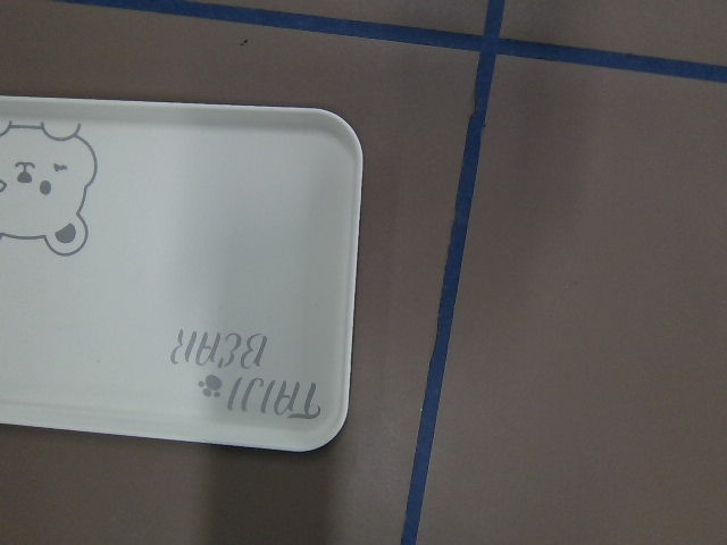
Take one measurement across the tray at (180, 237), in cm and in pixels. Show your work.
Real size ~ 22.3 cm
Opposite edges: (169, 438), (182, 105)
Apparent size = sqrt((182 - 169)**2 + (438 - 105)**2) = 333 px
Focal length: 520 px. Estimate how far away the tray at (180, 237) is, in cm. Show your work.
Depth = focal length * real size / apparent size = 520 * 22.3 / 333 = 34.8 cm
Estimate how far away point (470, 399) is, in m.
0.346
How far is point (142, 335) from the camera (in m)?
0.358
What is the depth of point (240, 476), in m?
0.359
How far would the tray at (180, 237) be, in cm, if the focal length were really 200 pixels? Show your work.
Depth = focal length * real size / apparent size = 200 * 22.3 / 333 = 13.4 cm
